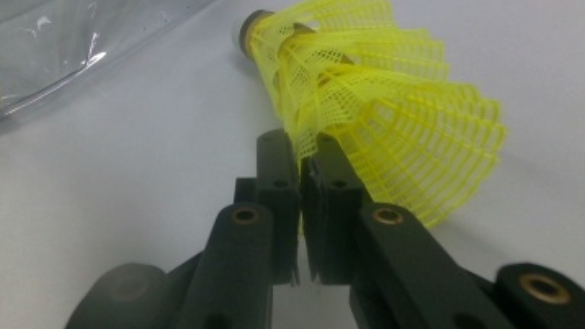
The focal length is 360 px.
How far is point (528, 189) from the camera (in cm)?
13.3
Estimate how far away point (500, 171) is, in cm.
13.7
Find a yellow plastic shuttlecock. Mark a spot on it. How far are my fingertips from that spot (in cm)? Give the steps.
Where the fingertips would meet: at (290, 157), depth ≈ 11.2 cm
Yellow plastic shuttlecock: at (355, 69), depth ≈ 10.8 cm
Forward = object depth - fingertip depth = 10.8 - 11.2 = -0.4 cm
Right of the fingertips ≈ 1.9 cm
Down from the fingertips ≈ -2.7 cm
Total distance = sqrt(forward^2 + right^2 + down^2) = sqrt((-0.4)^2 + 1.9^2 + (-2.7)^2) = 3.3 cm
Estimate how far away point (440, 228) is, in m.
0.127
